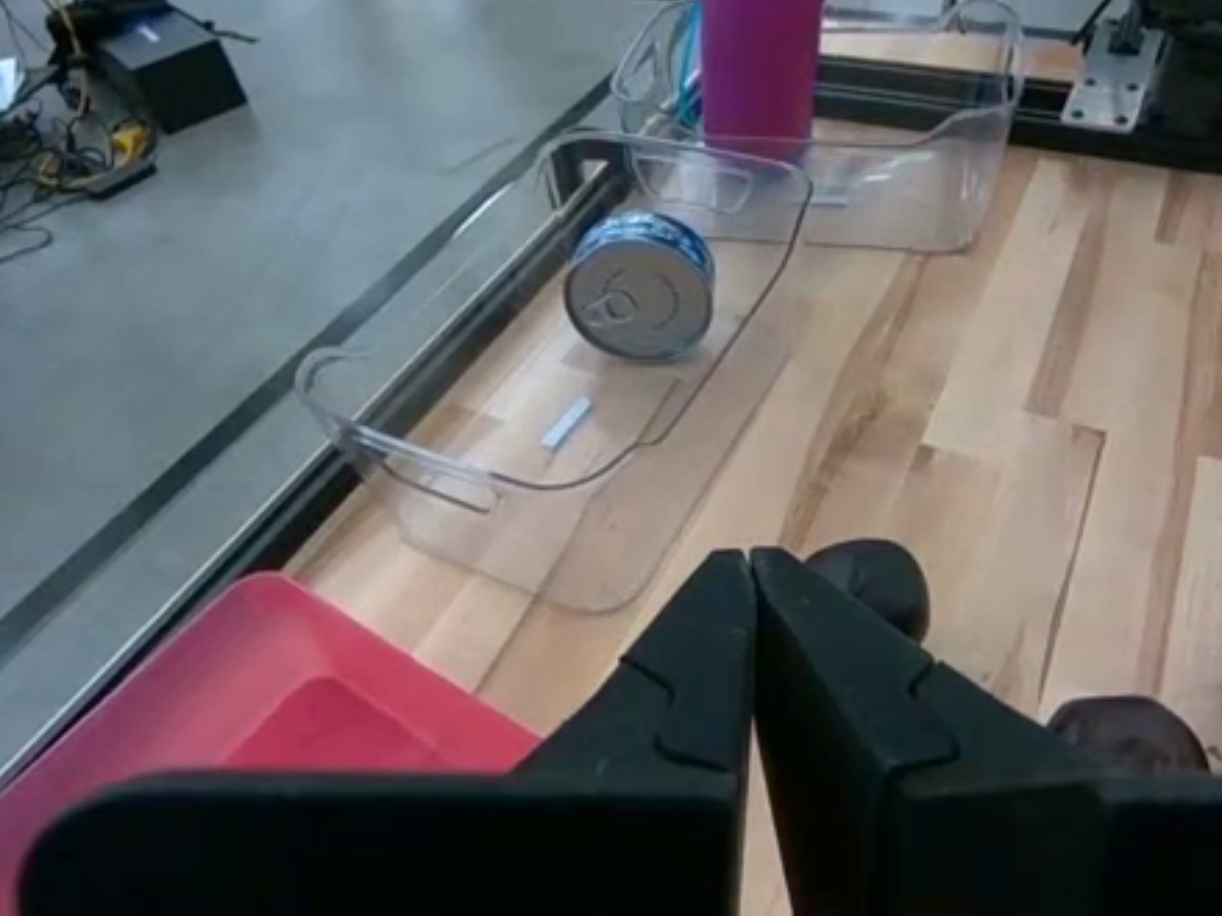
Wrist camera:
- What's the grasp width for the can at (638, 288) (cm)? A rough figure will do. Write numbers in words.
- eight centimetres
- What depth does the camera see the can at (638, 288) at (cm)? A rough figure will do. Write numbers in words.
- fifty-one centimetres
